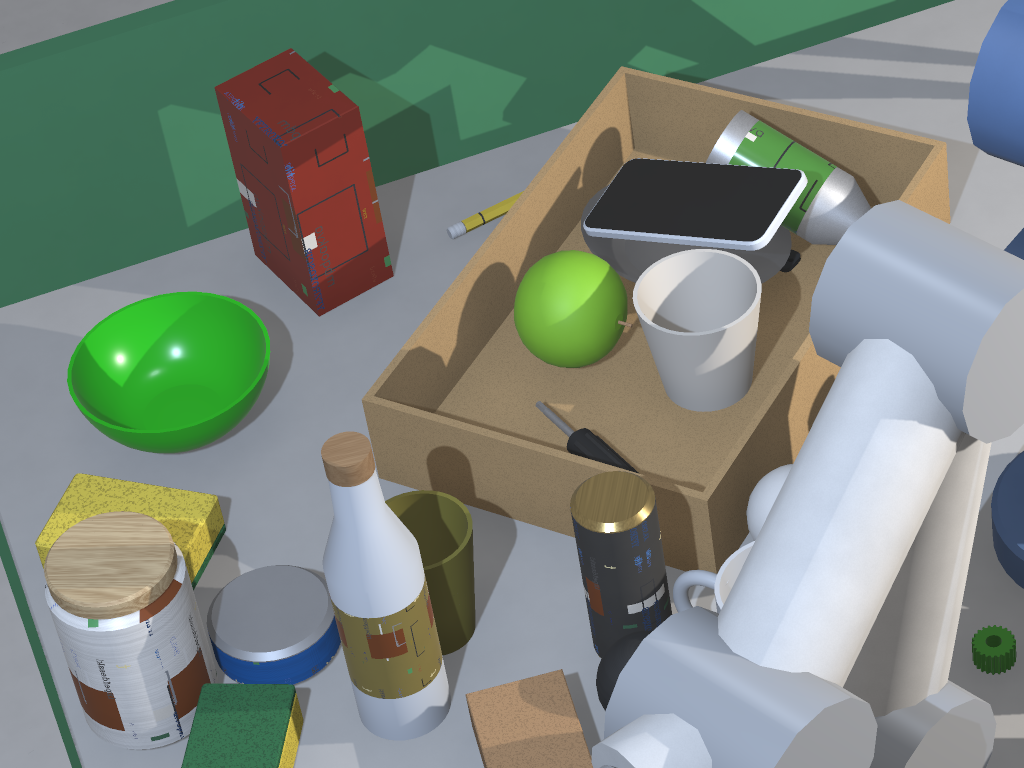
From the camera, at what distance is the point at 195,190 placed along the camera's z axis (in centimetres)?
257.0

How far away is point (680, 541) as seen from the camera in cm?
218.7

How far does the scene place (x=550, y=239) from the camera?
2.44 meters

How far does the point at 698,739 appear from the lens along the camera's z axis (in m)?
1.73

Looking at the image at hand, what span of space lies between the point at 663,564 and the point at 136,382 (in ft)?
1.56

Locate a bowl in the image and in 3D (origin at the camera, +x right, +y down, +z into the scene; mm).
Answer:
(171, 371), at (-244, -9, 2403)

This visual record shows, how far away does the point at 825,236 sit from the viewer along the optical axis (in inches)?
93.82

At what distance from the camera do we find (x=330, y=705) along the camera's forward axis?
2.16 meters

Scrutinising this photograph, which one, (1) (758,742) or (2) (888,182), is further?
(2) (888,182)

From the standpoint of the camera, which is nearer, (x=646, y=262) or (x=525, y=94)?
(x=646, y=262)

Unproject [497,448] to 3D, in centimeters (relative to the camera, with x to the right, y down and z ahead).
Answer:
(-1.0, 4.3, 221.7)

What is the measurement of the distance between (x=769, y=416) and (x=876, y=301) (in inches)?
16.53

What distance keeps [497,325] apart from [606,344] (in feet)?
0.35

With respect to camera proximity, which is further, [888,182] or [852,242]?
[888,182]

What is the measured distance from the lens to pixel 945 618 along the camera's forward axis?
6.187ft

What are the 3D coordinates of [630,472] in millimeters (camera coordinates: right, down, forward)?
(77, 57, 2172)

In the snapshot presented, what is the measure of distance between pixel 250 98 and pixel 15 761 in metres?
1.23

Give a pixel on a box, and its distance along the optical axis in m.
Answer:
(305, 180), 2.357 m

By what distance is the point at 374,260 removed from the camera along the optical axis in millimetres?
2438
